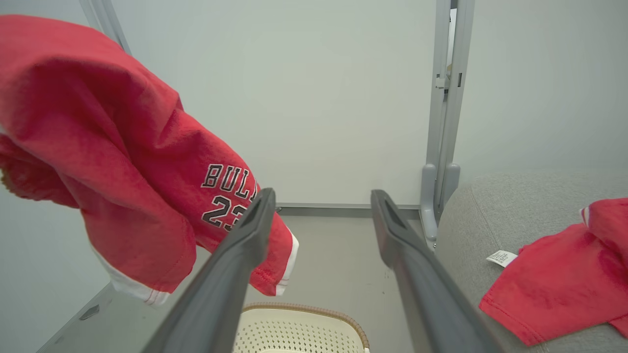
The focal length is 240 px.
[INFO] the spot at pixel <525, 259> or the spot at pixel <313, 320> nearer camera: the spot at pixel <525, 259>
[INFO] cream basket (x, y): <299, 328>
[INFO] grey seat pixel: <490, 211>
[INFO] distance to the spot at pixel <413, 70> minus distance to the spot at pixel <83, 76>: 51.8 cm
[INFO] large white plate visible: nope
